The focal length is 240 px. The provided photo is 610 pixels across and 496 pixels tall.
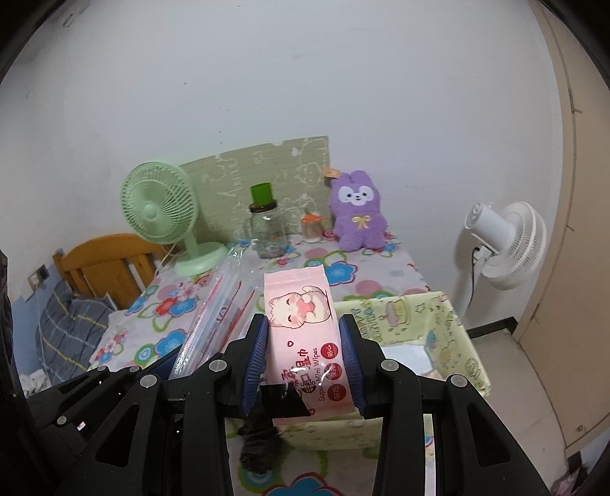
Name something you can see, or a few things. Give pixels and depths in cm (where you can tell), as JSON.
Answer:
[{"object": "box", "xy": [450, 336], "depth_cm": 22.1}, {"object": "desk fan", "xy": [162, 213], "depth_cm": 46.0}, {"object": "jar", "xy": [266, 228], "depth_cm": 56.8}, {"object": "standing fan", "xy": [507, 244]}, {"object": "plush rabbit", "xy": [358, 217], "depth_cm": 55.6}, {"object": "table", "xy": [365, 267], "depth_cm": 51.2}]

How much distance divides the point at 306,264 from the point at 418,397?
499 millimetres

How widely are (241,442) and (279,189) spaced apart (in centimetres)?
61.7

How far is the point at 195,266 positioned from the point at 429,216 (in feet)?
2.395

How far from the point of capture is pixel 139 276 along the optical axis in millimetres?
798

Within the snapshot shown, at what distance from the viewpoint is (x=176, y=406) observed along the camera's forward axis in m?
0.061

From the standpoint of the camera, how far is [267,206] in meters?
0.545

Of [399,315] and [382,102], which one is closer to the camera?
[399,315]

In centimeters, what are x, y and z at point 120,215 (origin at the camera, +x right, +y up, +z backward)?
(-70.1, 17.7, -69.1)

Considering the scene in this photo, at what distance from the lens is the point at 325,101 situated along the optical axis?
52.7 centimetres

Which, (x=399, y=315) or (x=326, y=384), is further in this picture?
(x=399, y=315)

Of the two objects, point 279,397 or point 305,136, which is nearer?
point 279,397

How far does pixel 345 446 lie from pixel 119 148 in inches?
38.68

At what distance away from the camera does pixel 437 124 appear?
20.80 inches

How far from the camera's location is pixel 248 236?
738mm

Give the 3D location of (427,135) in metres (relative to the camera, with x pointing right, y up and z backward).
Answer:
(0.369, 0.372, -0.551)

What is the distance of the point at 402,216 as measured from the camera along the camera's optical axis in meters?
0.685

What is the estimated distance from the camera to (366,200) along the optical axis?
0.563 m
